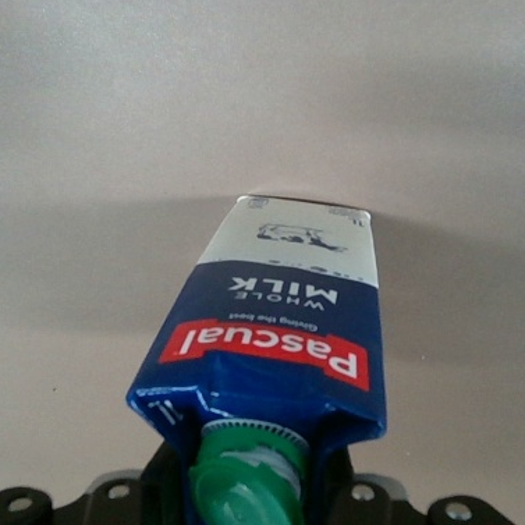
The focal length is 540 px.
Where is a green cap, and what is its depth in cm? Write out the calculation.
Location: (252, 503)
Edge pixels: (194, 505), (302, 499)
Span in the image = √((302 − 194)² + (505 − 499)²) = 108 px
Real span ≈ 2.7 cm
Distance from the camera = focal length × real span / span in the image = 540 × 2.7 / 108 = 13.5 cm
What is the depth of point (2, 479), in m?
0.387
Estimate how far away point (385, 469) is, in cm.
36.5
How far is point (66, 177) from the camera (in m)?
0.307
